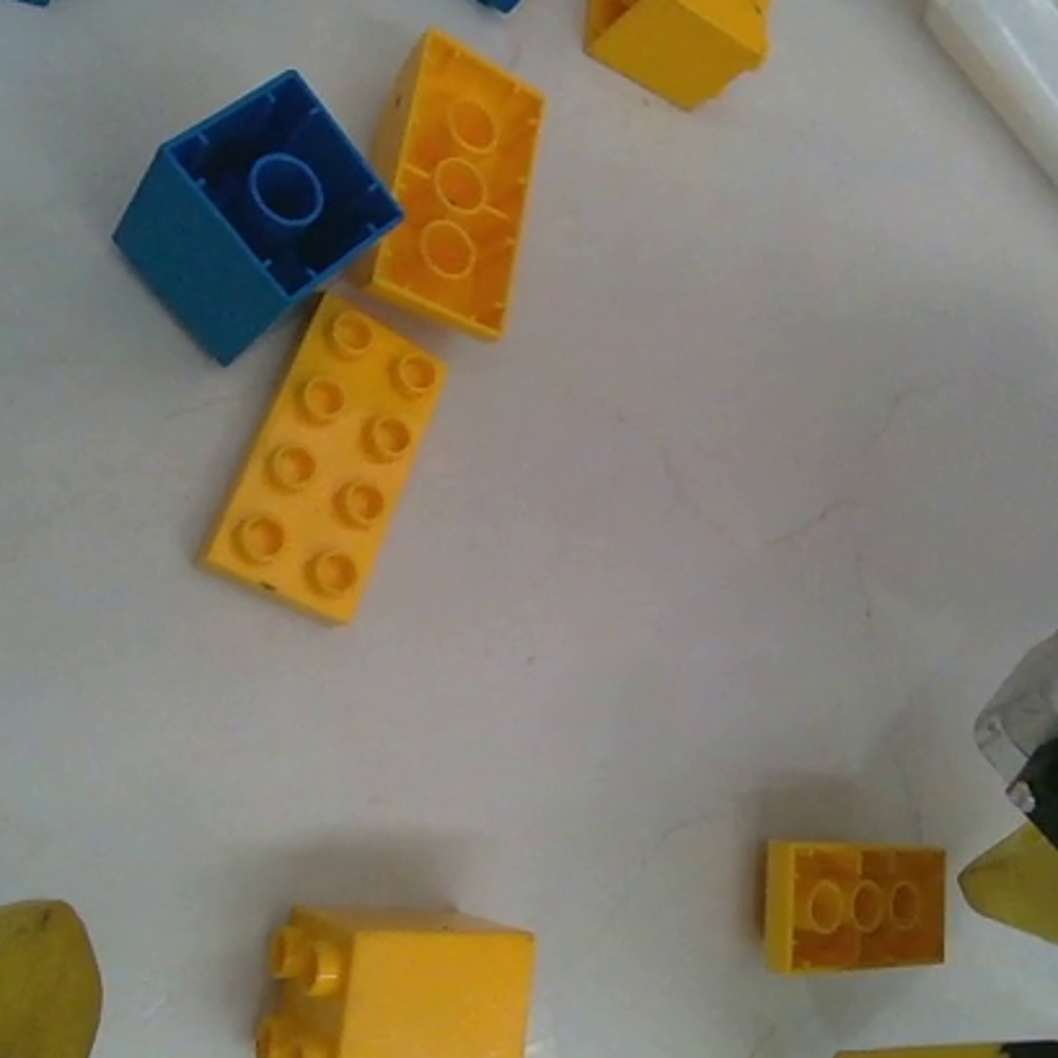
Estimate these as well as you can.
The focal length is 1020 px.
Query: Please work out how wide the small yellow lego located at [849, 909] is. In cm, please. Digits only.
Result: 3.1
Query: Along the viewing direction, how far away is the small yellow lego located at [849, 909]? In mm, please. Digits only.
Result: 265
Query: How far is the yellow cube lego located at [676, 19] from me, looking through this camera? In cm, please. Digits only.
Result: 26.2
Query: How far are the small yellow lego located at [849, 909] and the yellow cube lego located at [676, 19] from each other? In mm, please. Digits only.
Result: 236
